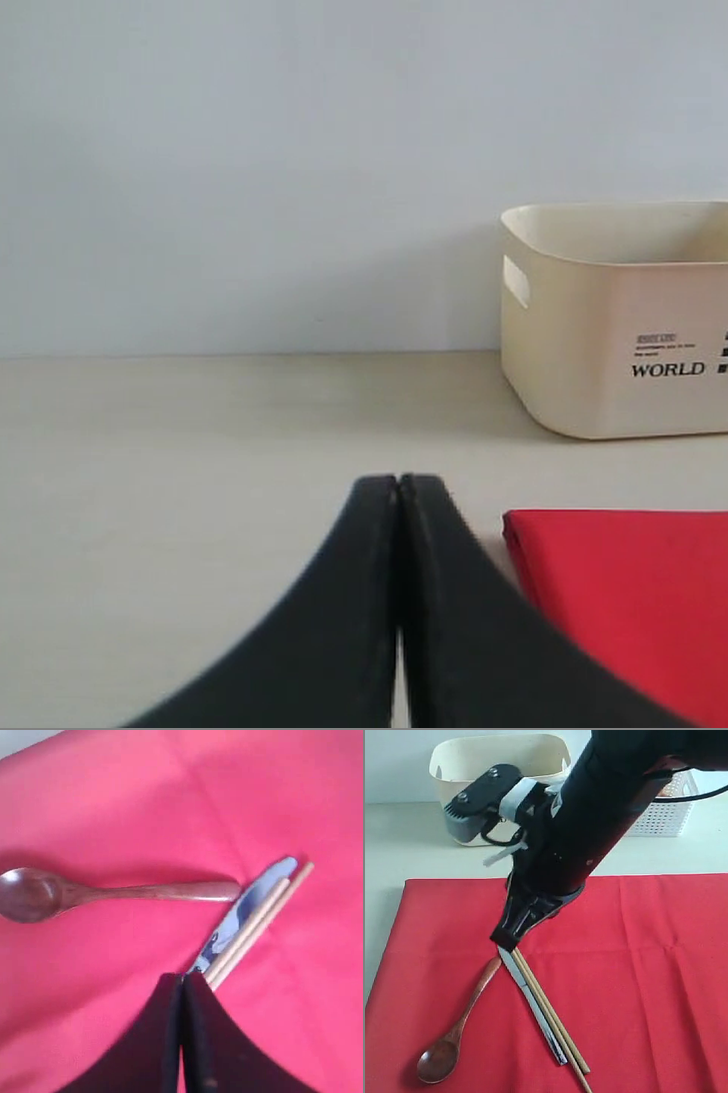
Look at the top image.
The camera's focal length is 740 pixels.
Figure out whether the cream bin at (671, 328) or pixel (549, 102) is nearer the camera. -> The cream bin at (671, 328).
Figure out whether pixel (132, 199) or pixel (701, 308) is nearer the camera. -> Pixel (701, 308).
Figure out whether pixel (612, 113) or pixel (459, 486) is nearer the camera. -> Pixel (459, 486).
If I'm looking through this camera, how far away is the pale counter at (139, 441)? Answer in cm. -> 57.6 cm.
